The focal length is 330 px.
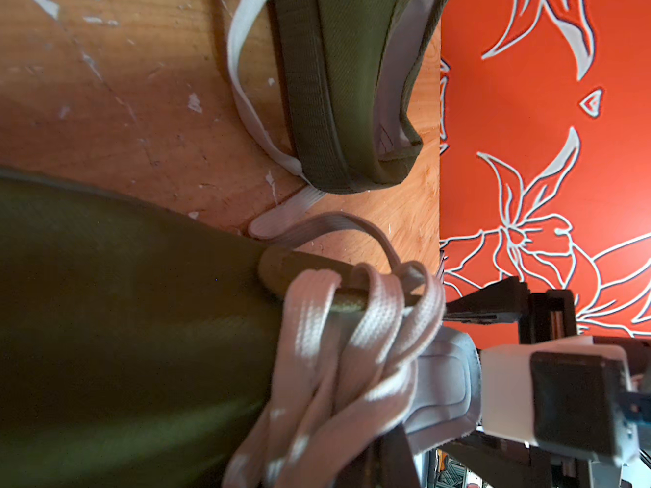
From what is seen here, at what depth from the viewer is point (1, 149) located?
9.4 centimetres

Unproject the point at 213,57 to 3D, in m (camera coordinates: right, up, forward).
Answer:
(-0.045, 0.072, 0.143)

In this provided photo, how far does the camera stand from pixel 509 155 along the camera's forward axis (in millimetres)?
587

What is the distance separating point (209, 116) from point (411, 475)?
138 mm

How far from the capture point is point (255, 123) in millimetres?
159

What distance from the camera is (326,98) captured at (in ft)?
0.514

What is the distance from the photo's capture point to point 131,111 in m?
0.118

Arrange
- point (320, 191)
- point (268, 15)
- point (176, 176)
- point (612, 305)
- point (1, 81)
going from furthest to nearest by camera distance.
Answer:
point (612, 305)
point (320, 191)
point (268, 15)
point (176, 176)
point (1, 81)

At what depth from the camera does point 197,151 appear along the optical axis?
14.1 cm

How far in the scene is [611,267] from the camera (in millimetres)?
560

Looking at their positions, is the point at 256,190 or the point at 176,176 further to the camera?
the point at 256,190

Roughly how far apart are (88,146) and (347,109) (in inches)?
3.87

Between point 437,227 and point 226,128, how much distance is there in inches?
20.97

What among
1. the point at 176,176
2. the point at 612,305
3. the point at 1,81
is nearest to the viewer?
the point at 1,81

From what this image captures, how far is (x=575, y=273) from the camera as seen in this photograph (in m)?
0.596

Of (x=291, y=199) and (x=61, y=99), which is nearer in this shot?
(x=61, y=99)

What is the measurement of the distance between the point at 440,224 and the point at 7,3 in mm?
698

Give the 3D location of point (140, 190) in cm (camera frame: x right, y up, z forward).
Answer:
(-6.1, 1.7, 12.4)

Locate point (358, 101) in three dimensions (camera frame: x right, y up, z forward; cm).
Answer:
(1.6, 6.3, 15.4)

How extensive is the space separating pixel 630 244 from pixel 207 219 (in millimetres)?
726

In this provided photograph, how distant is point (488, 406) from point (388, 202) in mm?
237

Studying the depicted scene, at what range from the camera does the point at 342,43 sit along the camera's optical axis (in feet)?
0.465

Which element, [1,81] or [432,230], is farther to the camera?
[432,230]
